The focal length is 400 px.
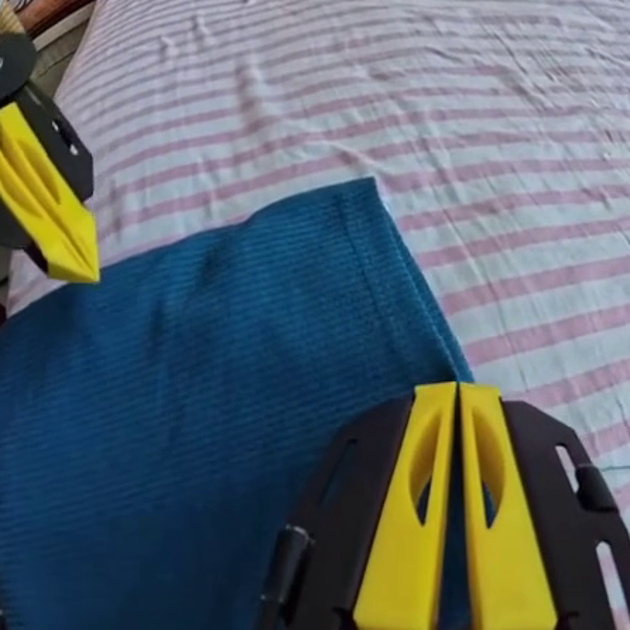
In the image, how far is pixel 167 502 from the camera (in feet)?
0.739

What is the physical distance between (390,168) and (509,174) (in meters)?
0.099

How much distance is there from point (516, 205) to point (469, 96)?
15.0 centimetres

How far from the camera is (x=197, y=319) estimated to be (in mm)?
271

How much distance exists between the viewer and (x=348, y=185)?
0.978 feet

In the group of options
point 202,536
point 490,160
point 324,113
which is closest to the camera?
point 202,536

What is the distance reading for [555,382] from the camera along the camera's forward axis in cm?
21.4

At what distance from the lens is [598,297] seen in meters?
0.233

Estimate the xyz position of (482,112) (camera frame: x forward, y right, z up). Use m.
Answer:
(0.342, 0.143, 0.202)

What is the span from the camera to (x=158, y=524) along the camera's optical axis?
220mm

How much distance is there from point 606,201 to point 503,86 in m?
0.174

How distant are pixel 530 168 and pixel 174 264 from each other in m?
0.292

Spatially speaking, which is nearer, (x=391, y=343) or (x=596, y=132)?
(x=391, y=343)

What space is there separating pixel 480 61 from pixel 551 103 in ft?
0.316

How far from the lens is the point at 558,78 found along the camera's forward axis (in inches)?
14.18

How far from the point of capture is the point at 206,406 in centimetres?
24.6

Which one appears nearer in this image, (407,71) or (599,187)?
(599,187)

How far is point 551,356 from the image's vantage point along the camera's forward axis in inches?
8.73

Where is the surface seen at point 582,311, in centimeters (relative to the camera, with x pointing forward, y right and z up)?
(23.0, 18.0, 0.9)

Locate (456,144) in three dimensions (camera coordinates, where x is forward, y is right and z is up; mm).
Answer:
(324, 113, 154)

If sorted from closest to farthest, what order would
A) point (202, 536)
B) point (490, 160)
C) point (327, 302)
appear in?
point (202, 536) < point (327, 302) < point (490, 160)

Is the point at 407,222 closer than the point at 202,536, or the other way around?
the point at 202,536

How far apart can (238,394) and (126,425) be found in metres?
0.082
